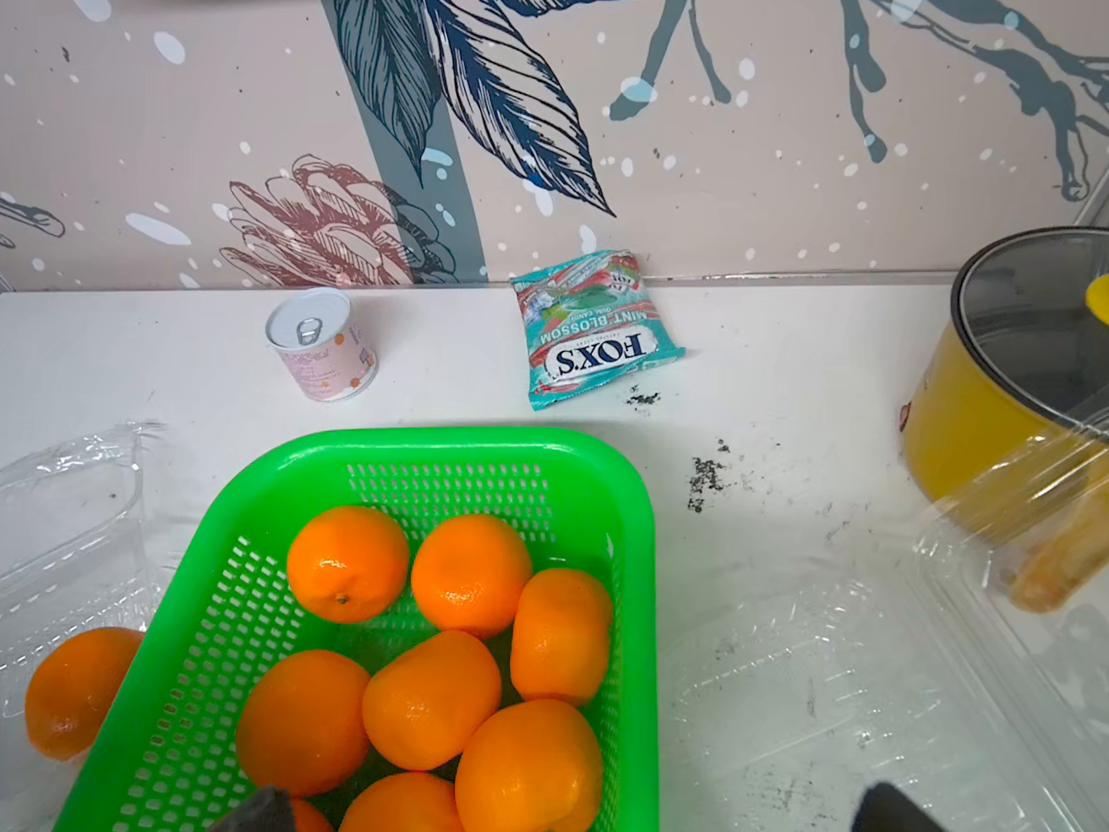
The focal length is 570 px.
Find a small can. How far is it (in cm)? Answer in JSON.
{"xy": [322, 345], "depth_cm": 47.8}
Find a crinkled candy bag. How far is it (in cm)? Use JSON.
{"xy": [592, 341], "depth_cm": 49.1}
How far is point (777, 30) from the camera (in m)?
0.435
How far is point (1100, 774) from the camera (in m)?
0.309
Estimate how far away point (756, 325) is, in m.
0.522
